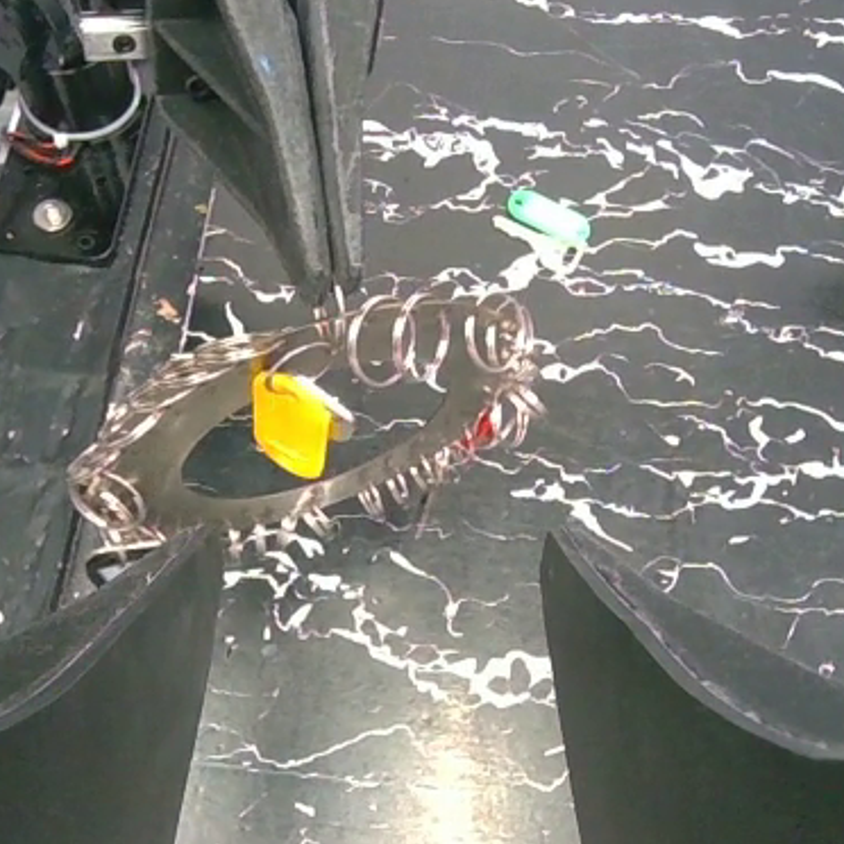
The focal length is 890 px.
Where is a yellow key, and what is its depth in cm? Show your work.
Position in the image: (293, 416)
Edges: (253, 394), (325, 445)
Span in the image = sqrt((325 - 253)^2 + (445 - 394)^2) = 88 px
Actual span ≈ 2.2 cm
Depth = focal length * actual span / span in the image = 890 * 2.2 / 88 = 22.3 cm
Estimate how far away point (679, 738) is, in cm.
8.2
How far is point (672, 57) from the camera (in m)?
0.561
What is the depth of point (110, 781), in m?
0.092
